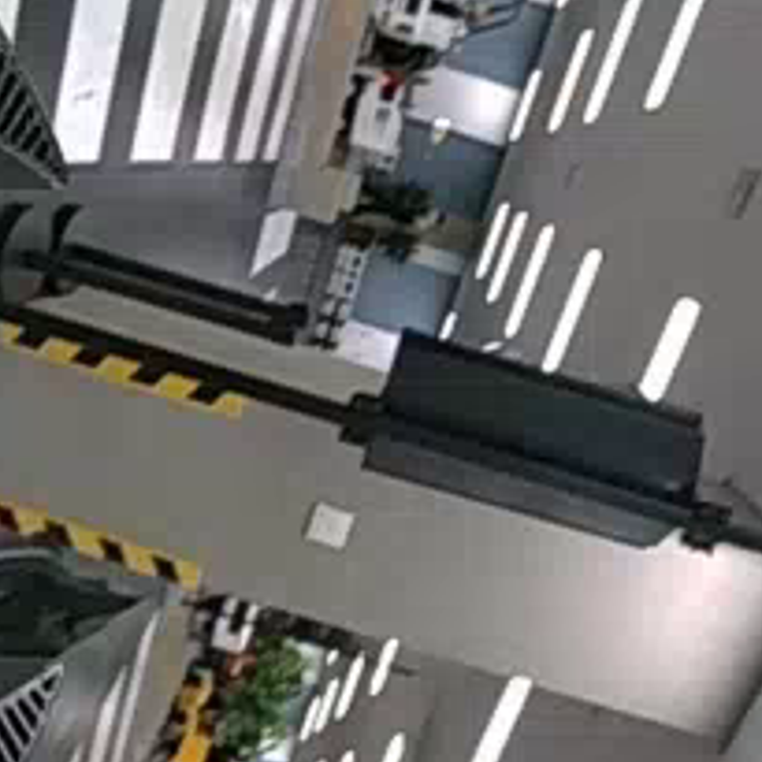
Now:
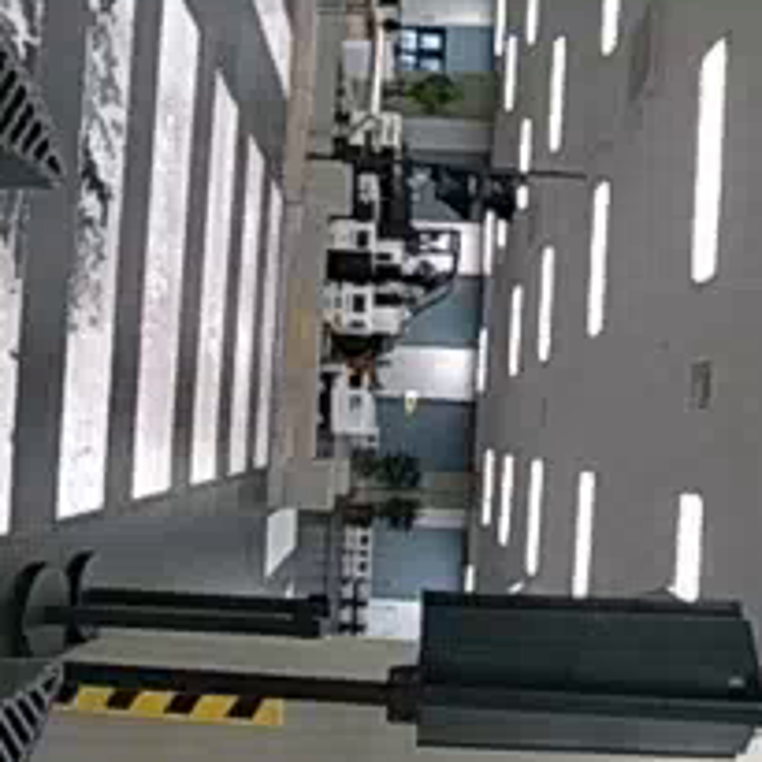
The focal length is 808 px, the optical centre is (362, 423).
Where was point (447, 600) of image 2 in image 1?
[426, 343]
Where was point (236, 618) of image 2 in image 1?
[213, 308]
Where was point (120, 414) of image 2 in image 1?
[132, 62]
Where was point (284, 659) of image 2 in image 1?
[252, 359]
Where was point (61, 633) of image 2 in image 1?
[37, 280]
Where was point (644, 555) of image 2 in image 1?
[623, 347]
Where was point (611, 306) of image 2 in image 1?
[679, 82]
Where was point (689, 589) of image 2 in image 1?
[655, 390]
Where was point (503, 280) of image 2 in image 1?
[575, 19]
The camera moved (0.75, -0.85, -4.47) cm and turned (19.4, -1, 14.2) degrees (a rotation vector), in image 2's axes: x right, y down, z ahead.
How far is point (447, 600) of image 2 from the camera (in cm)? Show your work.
Match in image 1: (426, 343)
Lens distortion: small
Corrected for the turn = (426, 343) rotated by (-19.4, 1, -14.2) degrees = (454, 602)
Parallax in x = 454 - 447 = 7 px, too small to triangulate
Depth by eye: about 170.6 cm
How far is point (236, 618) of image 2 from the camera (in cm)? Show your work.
Match in image 1: (213, 308)
Lens distortion: small
Corrected for the turn = (213, 308) rotated by (-19.4, 1, -14.2) degrees = (236, 621)
Parallax in y = 621 - 618 = 3 px, too small to triangulate
Depth by eye: about 242.6 cm
